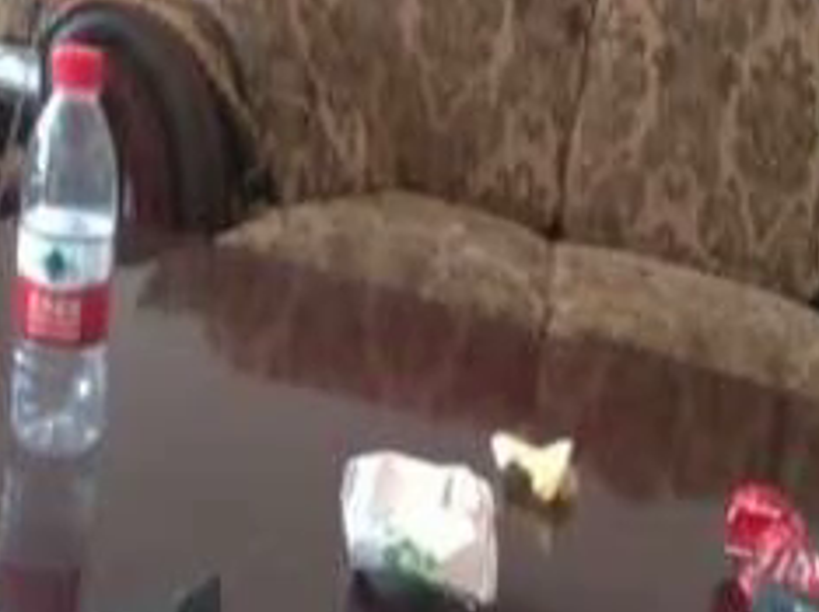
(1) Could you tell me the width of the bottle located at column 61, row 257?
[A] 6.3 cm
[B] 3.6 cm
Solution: A
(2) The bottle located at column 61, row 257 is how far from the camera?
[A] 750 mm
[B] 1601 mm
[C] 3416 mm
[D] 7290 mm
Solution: A
